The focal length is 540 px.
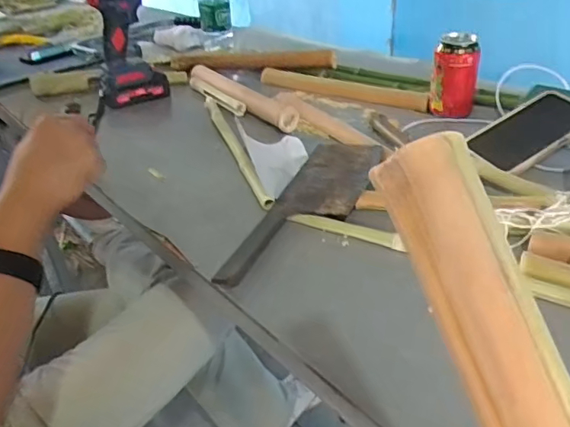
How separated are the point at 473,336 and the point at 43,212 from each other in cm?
45.5

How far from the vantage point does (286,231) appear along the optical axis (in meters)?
0.574

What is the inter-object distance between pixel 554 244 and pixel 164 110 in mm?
650

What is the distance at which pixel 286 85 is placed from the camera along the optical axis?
37.33 inches

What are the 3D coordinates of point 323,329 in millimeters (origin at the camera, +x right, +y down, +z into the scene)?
(33, 98, 459)

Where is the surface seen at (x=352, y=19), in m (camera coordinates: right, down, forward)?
(0.189, -0.542, 1.517)

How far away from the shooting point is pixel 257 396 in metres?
1.090

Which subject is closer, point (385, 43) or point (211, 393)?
point (211, 393)

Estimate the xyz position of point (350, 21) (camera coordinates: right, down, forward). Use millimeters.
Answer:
(182, -536, 1518)

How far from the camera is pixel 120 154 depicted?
80.7cm

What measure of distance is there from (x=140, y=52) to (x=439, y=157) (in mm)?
998

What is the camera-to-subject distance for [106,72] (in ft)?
2.923

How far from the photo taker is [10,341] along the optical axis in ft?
1.535

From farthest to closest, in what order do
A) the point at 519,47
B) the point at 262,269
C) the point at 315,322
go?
the point at 519,47
the point at 262,269
the point at 315,322

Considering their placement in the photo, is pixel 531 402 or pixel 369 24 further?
pixel 369 24

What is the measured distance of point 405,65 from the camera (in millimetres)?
1019

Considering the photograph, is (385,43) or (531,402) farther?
(385,43)

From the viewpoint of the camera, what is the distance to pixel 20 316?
471 mm

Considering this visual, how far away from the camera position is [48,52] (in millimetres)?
1169

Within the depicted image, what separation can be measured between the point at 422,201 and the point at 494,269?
0.106 ft

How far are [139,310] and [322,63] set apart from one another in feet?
1.696

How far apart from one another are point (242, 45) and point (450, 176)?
40.16 inches

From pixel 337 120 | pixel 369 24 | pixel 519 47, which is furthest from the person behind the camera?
pixel 369 24
